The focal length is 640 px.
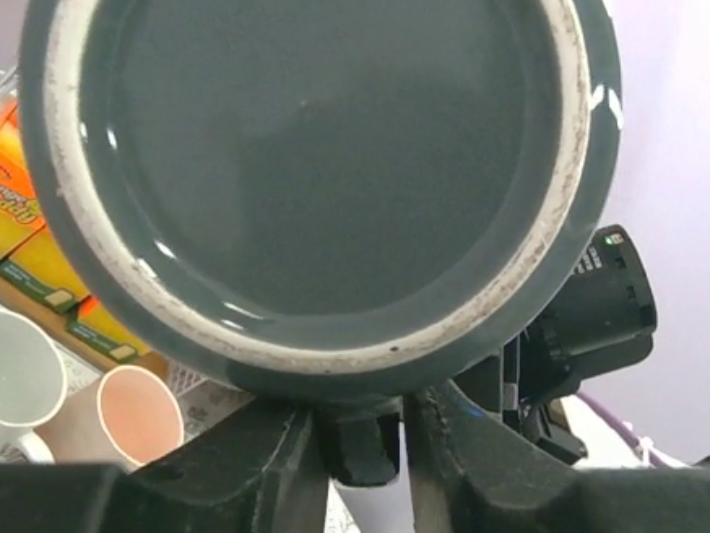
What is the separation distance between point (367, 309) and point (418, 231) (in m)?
0.013

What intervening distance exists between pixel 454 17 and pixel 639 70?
0.735m

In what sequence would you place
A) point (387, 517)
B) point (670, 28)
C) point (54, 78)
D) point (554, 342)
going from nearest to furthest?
point (54, 78), point (554, 342), point (670, 28), point (387, 517)

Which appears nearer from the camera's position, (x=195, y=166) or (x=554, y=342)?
(x=195, y=166)

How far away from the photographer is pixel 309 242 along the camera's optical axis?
8.9 cm

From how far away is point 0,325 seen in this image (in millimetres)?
451

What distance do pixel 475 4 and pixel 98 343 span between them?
586mm

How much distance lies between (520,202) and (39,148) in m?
0.065

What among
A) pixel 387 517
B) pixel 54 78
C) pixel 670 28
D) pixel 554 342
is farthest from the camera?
pixel 387 517

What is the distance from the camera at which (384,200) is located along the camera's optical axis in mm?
87

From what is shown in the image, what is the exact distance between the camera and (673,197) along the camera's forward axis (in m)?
0.728

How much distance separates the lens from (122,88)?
87 millimetres

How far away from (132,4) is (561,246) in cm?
6.6

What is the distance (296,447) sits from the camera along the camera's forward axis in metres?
0.091

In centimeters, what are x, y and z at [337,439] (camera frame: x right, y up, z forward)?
(-0.3, -3.0, 11.1)

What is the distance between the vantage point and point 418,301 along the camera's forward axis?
0.090m

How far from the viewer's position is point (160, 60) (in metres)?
0.087

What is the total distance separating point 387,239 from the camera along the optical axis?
8.8cm

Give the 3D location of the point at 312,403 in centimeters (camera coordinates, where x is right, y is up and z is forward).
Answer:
(-0.6, -2.1, 9.6)

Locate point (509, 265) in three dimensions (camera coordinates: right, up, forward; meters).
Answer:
(0.021, 0.000, 0.086)

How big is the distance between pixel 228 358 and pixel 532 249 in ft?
0.146

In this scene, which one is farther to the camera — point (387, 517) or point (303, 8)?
point (387, 517)

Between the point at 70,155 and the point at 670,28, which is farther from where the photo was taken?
the point at 670,28
